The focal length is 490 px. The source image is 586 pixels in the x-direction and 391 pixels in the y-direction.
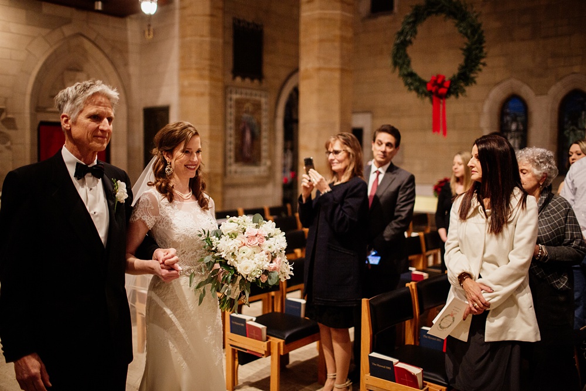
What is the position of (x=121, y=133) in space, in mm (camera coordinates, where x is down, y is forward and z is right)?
(-1120, 8859, -3119)

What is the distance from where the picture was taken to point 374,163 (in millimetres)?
3766

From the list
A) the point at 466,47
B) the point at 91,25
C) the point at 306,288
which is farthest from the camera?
the point at 91,25

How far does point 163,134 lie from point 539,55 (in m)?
9.04

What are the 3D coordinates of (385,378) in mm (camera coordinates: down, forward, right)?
(1054, 2807, 532)

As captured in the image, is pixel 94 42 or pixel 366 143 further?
pixel 366 143

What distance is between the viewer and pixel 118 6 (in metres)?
7.76

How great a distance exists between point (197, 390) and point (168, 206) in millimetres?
879

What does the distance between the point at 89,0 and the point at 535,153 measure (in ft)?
22.9

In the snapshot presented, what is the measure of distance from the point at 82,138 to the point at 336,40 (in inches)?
209

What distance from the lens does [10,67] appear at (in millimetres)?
6801

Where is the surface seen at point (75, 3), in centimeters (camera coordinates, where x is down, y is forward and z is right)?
(-298, 758, -339)

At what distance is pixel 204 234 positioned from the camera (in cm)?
236

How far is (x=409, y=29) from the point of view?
23.5 feet

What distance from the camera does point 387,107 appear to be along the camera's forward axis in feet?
36.6

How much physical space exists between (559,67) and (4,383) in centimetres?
974

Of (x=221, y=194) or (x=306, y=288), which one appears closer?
(x=306, y=288)

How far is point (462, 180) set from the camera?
479 cm

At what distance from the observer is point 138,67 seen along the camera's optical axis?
8.95 meters

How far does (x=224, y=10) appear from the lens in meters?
8.77

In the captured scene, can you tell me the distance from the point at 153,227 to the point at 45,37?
21.7 feet

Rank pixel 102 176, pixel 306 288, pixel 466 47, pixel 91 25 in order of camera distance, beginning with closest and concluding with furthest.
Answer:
pixel 102 176 < pixel 306 288 < pixel 466 47 < pixel 91 25

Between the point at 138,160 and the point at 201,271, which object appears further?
the point at 138,160
